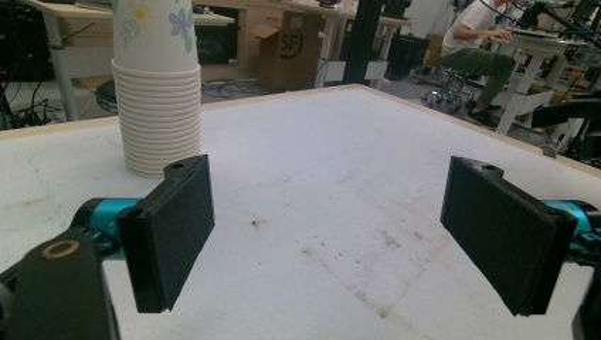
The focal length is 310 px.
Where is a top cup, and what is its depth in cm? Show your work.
Location: (153, 23)
Edge pixels: (114, 36), (194, 36)
Apparent size = 194 − 114 = 80 px
Actual size ≈ 6.0 cm
Distance from the camera = focal length × actual size ÷ apparent size = 310 × 6.0 ÷ 80 = 23.2 cm
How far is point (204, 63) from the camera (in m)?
2.656
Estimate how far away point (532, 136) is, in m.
2.657
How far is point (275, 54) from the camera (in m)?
2.509
